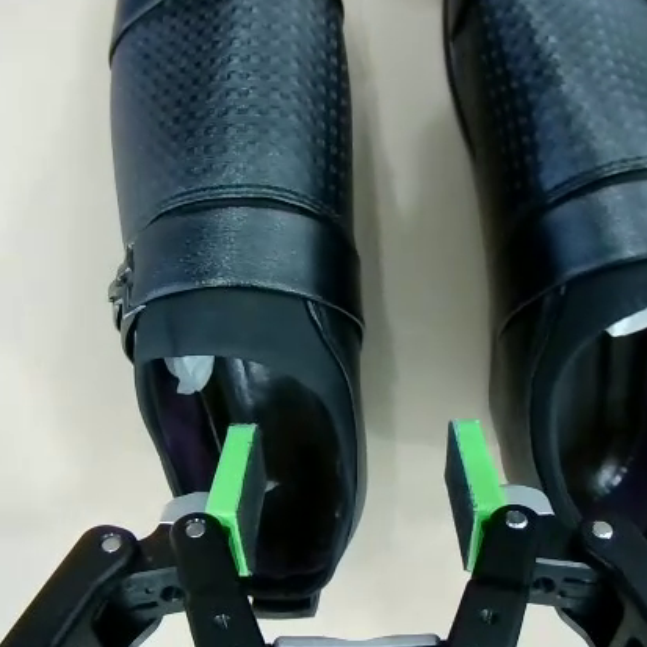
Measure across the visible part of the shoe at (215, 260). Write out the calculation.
True span ≈ 6.7 cm
Edges: (125, 263), (358, 257)
Span in the image = √((358 - 125)² + (263 - 257)²) = 233 px
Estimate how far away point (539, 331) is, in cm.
15.5
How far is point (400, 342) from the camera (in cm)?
24.4
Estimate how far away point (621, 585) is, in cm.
8.0
